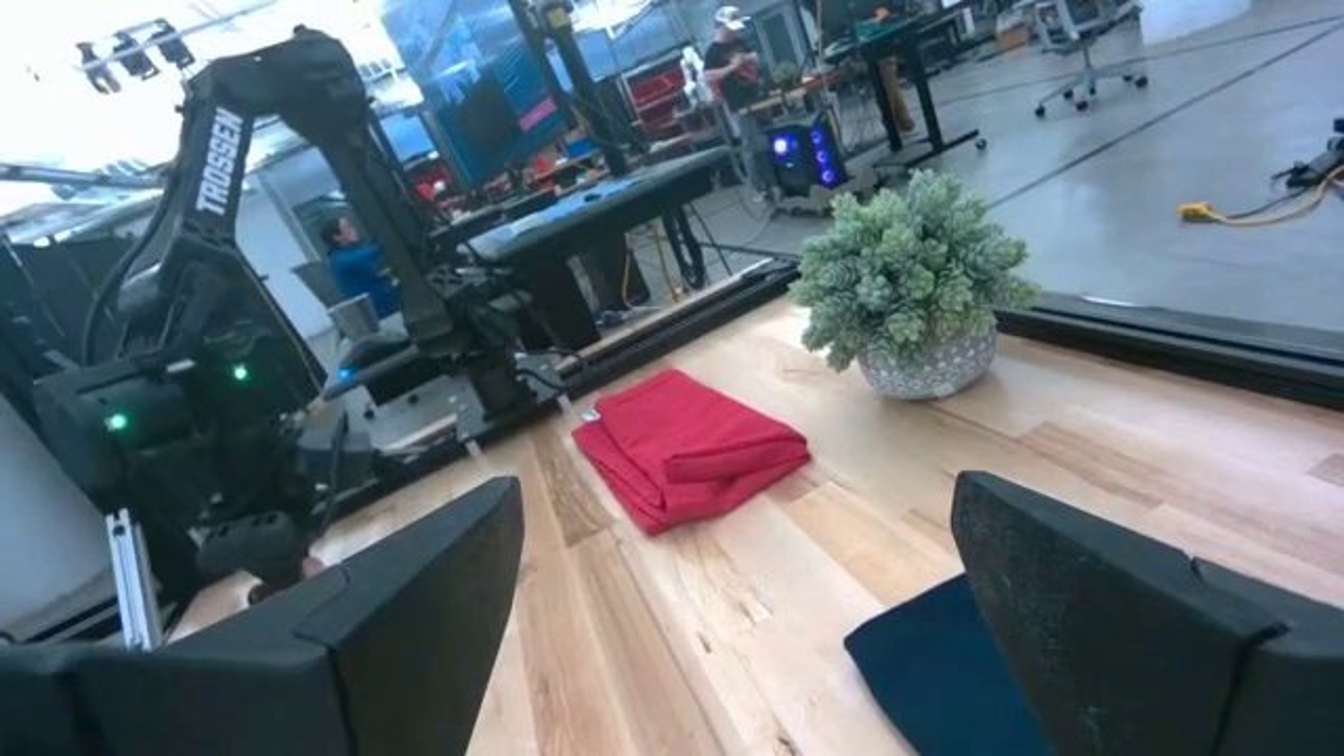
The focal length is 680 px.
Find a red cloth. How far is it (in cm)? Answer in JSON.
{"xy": [675, 486], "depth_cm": 45.7}
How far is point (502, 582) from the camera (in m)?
0.10
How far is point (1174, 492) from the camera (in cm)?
31.6
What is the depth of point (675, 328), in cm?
81.6
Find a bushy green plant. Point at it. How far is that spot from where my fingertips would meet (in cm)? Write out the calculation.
Where the fingertips would meet: pixel (739, 497), depth ≈ 10.9 cm
Bushy green plant: pixel (904, 286), depth ≈ 40.1 cm
Forward = object depth - fingertip depth = 40.1 - 10.9 = 29.2 cm
Right of the fingertips ≈ 12.5 cm
Down from the fingertips ≈ -7.4 cm
Total distance = √(forward² + right² + down²) = √(29.2² + 12.5² + (-7.4)²) = 32.6 cm
